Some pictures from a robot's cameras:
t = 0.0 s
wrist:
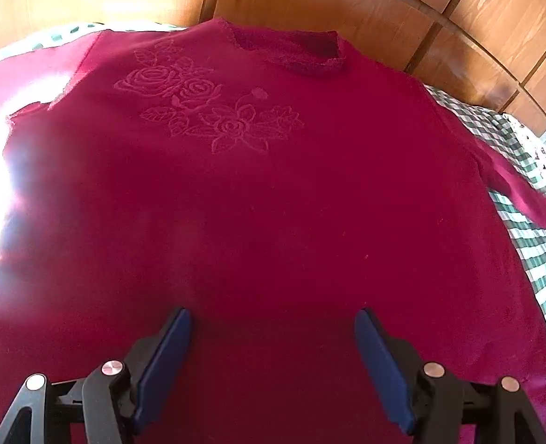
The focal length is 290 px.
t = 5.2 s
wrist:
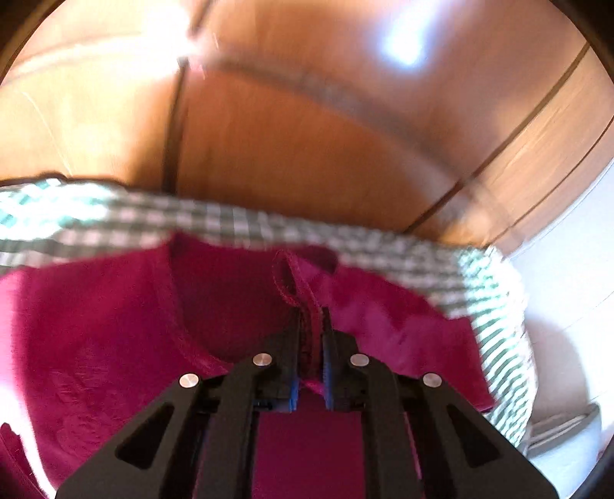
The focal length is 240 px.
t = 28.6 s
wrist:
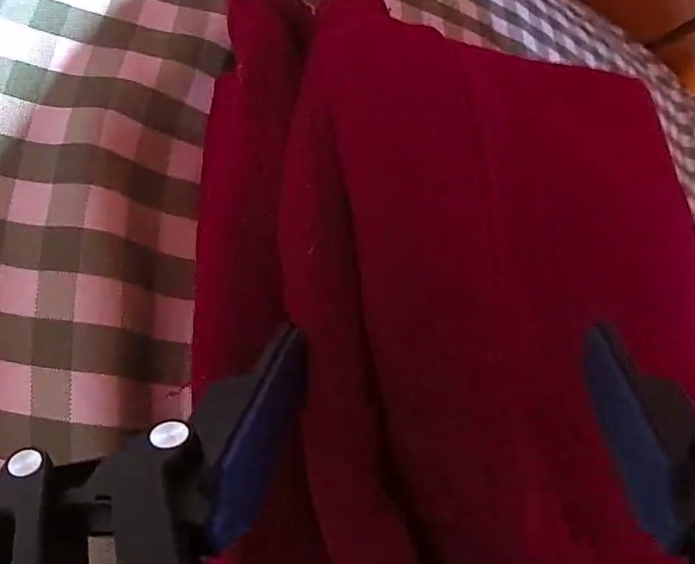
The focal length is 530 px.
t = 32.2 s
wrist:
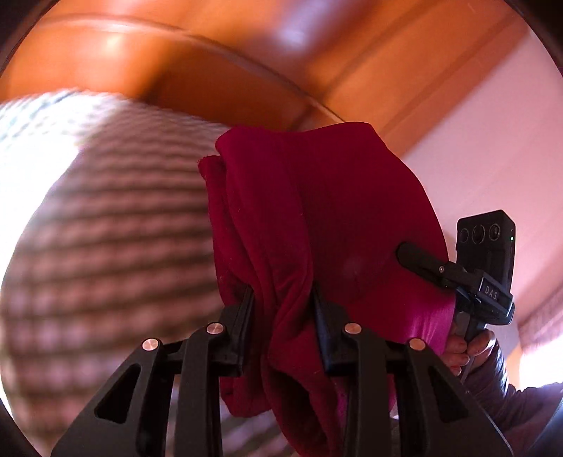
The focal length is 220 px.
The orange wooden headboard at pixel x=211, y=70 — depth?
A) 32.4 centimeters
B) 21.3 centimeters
A) 32.4 centimeters
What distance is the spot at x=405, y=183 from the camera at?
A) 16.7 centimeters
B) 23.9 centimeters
A) 16.7 centimeters
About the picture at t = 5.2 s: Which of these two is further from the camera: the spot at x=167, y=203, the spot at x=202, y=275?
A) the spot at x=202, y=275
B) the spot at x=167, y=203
B) the spot at x=167, y=203
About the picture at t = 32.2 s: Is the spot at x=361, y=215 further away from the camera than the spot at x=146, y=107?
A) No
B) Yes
A) No
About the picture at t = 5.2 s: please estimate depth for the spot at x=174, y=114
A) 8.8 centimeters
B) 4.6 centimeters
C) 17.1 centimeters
C) 17.1 centimeters
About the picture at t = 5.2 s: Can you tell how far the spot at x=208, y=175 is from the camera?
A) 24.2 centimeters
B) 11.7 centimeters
A) 24.2 centimeters
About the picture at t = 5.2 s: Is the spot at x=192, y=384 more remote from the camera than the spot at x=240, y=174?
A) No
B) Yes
A) No
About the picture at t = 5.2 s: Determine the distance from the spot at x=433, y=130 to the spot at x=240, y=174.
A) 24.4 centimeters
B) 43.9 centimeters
A) 24.4 centimeters
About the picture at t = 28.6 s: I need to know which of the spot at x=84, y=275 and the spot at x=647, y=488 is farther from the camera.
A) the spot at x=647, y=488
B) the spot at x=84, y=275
B) the spot at x=84, y=275
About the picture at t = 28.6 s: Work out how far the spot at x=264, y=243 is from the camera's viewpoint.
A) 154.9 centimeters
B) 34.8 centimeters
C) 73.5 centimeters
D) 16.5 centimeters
D) 16.5 centimeters
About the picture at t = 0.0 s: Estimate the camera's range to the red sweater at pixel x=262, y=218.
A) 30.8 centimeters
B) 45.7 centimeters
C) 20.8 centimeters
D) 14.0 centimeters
D) 14.0 centimeters
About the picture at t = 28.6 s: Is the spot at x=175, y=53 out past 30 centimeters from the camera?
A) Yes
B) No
B) No
